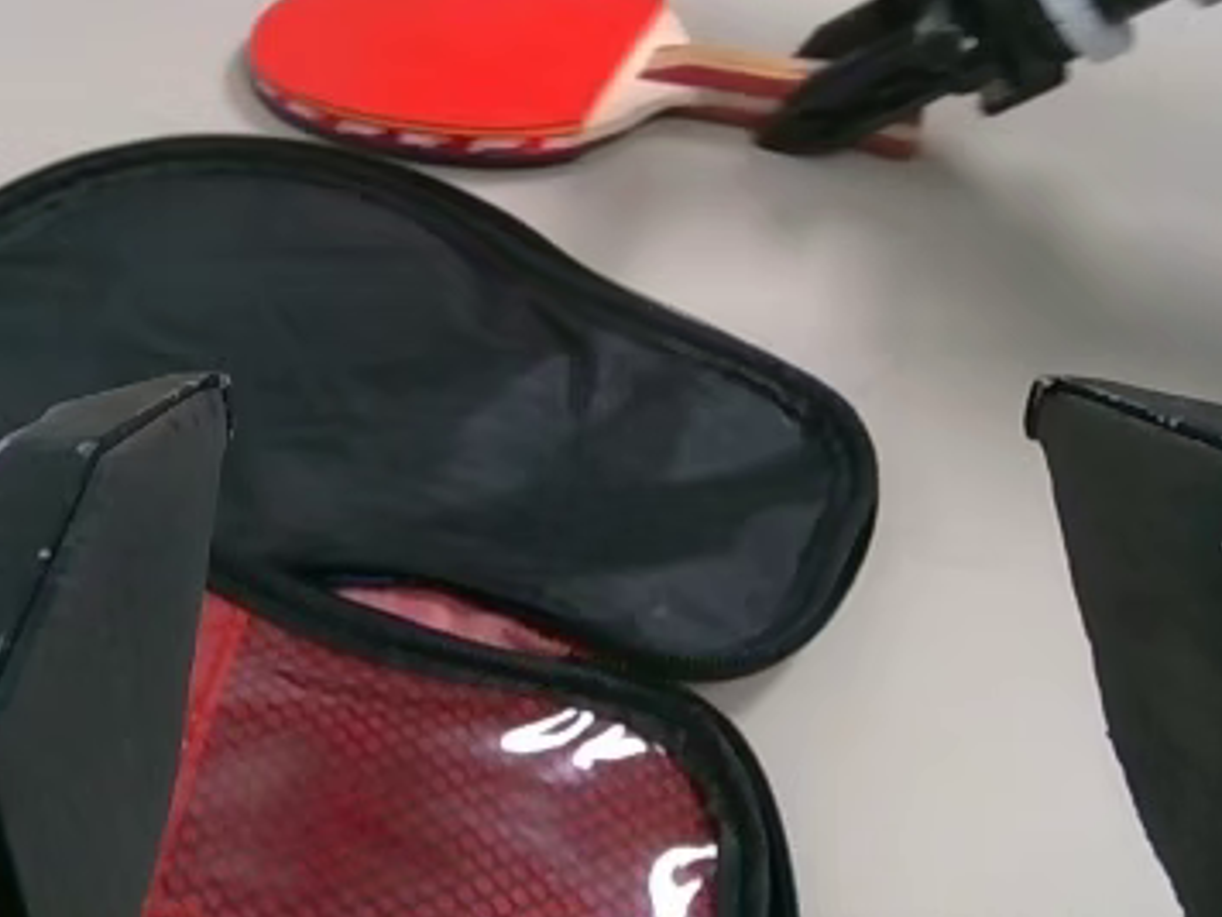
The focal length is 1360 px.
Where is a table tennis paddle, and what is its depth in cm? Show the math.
Location: (430, 60)
Edges: (248, 61), (801, 61)
Size in the image = 801 - 248 = 553 px
True size ≈ 20.5 cm
Depth = focal length · true size / size in the image = 1360 · 20.5 / 553 = 50.4 cm
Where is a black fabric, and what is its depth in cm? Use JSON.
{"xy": [475, 420], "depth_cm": 35.4}
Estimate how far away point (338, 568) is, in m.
0.299
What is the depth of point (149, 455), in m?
0.085
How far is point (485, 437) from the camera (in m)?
0.348
